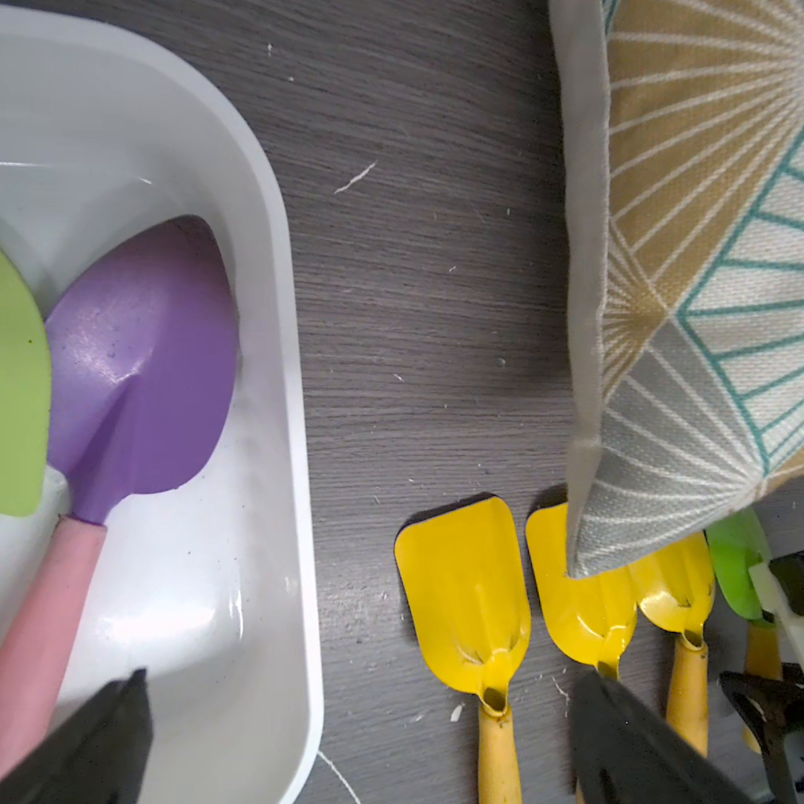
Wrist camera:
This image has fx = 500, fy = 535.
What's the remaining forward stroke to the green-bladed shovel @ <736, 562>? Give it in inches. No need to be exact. 7 in
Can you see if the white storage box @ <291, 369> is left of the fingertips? yes
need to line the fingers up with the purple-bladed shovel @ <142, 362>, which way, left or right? left
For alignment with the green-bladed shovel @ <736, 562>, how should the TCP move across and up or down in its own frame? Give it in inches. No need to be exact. 10 in right, then 5 in down
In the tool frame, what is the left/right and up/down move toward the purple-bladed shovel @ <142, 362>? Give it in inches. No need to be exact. 3 in left, then 1 in up
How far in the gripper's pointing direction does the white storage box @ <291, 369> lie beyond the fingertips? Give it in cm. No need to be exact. 9 cm
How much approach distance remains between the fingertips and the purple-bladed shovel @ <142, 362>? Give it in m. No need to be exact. 0.11 m
